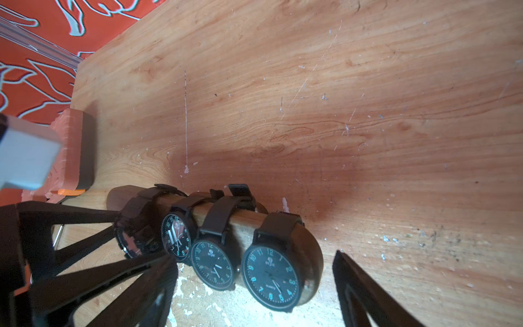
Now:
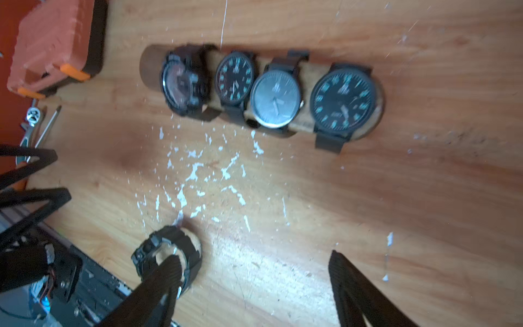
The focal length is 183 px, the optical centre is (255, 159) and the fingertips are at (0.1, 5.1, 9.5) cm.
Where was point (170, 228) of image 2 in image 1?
out of view
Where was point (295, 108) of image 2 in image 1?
[232, 274]
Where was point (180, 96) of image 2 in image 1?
[135, 248]
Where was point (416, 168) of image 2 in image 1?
[396, 278]
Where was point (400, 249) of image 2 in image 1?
out of view
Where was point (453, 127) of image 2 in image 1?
[422, 225]
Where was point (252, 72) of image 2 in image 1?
[189, 231]
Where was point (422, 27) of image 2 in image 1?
[361, 115]
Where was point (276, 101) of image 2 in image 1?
[215, 265]
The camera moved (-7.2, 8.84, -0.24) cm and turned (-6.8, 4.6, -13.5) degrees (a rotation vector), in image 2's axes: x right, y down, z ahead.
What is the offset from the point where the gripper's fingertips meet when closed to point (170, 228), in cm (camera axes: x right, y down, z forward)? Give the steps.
Match in image 1: out of view, so can't triangulate
Depth ≈ 24.6 cm
Right of the camera ≈ -11.4 cm
Down from the camera ≈ 8.7 cm
Offset = (right, down, depth) - fingertips = (-11.4, 8.7, 24.6) - (0.1, 5.1, 9.5) = (-11.5, 3.6, 15.1) cm
Between the fingers? no
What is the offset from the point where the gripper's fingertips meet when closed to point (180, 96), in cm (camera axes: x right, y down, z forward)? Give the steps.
Match in image 1: (135, 248)
Lens distortion: small, but non-square pixels can throw off triangulation
Depth ≈ 17.5 cm
Right of the camera ≈ -7.2 cm
Down from the camera ≈ -5.6 cm
Offset = (right, down, depth) - fingertips = (-7.2, -5.6, 17.5) - (0.1, 5.1, 9.5) = (-7.3, -10.7, 8.0) cm
Between the fingers? no
